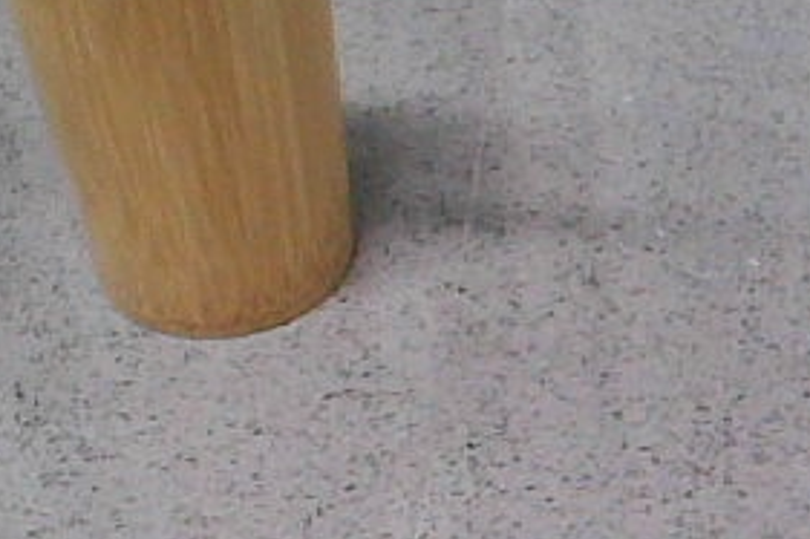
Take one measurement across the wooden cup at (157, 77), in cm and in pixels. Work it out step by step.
True span: about 7.7 cm
Edge pixels: (46, 115), (330, 19)
Apparent span = sqrt((330 - 46)^2 + (115 - 19)^2) = 300 px
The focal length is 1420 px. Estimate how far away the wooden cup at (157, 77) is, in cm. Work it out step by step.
Distance from the camera = focal length * true span / apparent span = 1420 * 7.7 / 300 = 36.4 cm
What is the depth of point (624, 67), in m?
0.53
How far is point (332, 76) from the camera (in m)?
0.40
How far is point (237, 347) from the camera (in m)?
0.42
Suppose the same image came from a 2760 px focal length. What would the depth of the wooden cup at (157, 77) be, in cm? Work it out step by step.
Distance from the camera = focal length * true span / apparent span = 2760 * 7.7 / 300 = 70.8 cm
